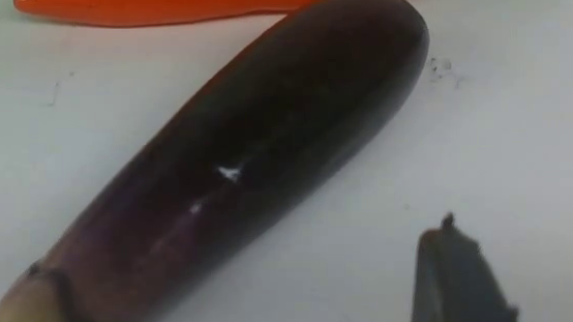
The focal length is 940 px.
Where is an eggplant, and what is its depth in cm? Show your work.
Position in the image: (279, 119)
Edges: (133, 157), (223, 261)
Size in pixels = √((223 - 133)² + (261 - 157)²) = 138 px
True size ≈ 3.6 cm
Distance = focal length × true size / size in pixels = 940 × 3.6 / 138 = 24.5 cm
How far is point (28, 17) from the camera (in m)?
0.338
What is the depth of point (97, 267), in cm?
22.2
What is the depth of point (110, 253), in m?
0.224
